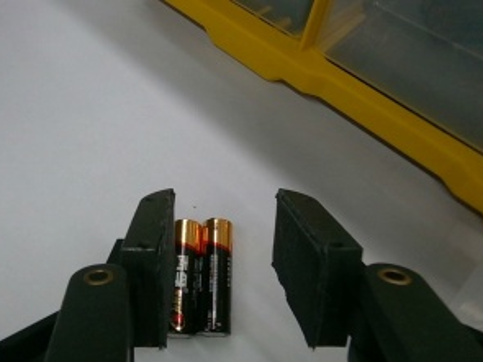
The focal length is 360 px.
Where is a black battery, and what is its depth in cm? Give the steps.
Location: (216, 238)
Endpoints: (213, 335), (217, 219)
Span in the image = √((217 - 213)² + (335 - 219)²) = 116 px
True span ≈ 4.9 cm
Depth = focal length × true span / span in the image = 360 × 4.9 / 116 = 15.2 cm
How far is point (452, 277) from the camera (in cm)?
15.8
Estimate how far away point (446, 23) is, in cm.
14.7
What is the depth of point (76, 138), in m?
0.194
